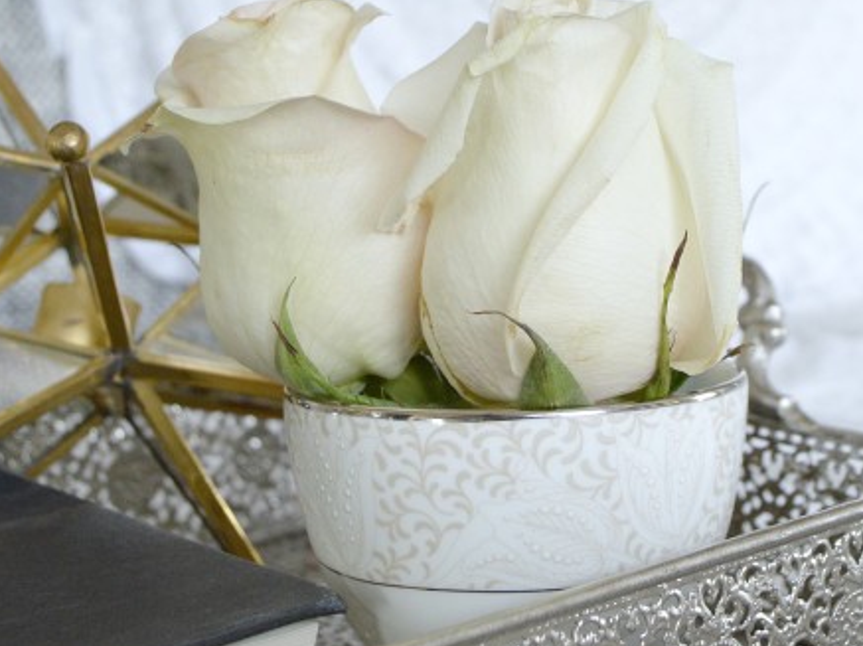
Prompt: What's the distance from my viewpoint to the white rose seen at (575, 192) (centimeters)? Tell me briefly.
Response: Around 56.3 centimeters.

Prompt: What's the distance from my viewpoint to pixel (838, 603) (centimeters)? Tell me briefly.
Response: Around 60.7 centimeters.

Prompt: What's the distance from my viewpoint to the white ceramic bowl seen at (508, 500) (centimeters)? Tell me briefly.
Response: Around 56.7 centimeters.

Prompt: What's the distance from my viewpoint to the green leaf seen at (666, 342) (centimeters)? Tell me briefly.
Response: Around 57.7 centimeters.

